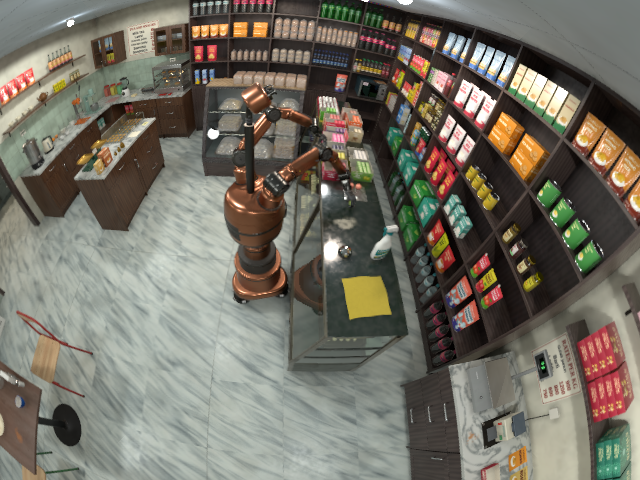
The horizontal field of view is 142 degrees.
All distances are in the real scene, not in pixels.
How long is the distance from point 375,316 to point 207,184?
2.912 m

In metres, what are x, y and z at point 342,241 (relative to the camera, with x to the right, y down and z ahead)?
(0.138, 0.009, 1.572)

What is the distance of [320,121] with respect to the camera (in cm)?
256.5

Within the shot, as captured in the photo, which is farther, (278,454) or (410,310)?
(410,310)

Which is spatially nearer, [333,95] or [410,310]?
[410,310]

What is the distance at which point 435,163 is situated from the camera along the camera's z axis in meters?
2.476

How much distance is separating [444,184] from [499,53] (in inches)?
51.79

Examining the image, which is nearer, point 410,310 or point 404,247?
point 410,310

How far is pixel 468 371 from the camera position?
1.292 metres

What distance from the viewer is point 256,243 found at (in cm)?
160.6

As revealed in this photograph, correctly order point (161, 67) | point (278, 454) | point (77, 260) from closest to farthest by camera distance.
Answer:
1. point (278, 454)
2. point (77, 260)
3. point (161, 67)

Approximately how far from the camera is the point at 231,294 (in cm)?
234.0

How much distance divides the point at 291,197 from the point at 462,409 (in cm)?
293.4

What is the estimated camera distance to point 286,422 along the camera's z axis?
1698 mm

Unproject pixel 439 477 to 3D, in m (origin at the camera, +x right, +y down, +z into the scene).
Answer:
(0.817, 1.624, 1.086)

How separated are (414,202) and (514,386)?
2.137m

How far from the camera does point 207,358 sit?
1.916 meters

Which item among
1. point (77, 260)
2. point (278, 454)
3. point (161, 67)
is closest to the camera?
point (278, 454)

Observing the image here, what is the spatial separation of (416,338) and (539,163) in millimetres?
1925

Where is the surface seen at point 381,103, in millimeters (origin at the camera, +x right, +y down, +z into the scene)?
(1012, -2245, 3748)

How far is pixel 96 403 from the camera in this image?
134.9 cm

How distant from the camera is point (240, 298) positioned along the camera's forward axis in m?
2.182

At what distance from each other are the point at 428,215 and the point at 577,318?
1729mm
